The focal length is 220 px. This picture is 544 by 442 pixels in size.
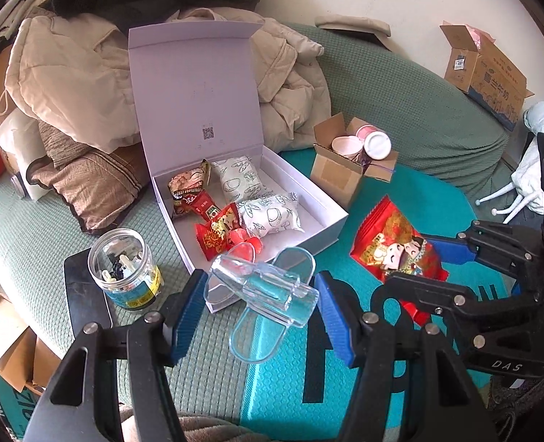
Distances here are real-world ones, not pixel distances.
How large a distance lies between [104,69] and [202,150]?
0.758 ft

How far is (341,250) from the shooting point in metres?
0.345

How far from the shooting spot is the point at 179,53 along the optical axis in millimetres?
262

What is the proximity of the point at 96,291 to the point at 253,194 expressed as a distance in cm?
29.1

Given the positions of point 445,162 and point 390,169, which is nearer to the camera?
point 390,169

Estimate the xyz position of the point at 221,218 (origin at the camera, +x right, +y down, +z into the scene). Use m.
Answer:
(-0.068, -0.004, 0.297)

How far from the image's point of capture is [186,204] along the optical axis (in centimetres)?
32.0

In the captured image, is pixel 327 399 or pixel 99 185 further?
pixel 99 185

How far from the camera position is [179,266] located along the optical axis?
11.25 inches

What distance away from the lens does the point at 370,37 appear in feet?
1.273

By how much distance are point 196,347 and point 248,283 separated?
0.584 ft

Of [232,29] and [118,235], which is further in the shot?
[232,29]

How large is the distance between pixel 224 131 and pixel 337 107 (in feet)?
1.205

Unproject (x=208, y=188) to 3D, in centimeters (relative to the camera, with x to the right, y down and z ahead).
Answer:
(-11.2, -5.6, 37.7)

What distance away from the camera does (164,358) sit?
0.202 ft

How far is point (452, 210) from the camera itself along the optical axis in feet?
1.589

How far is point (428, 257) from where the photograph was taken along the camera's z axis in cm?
11.8
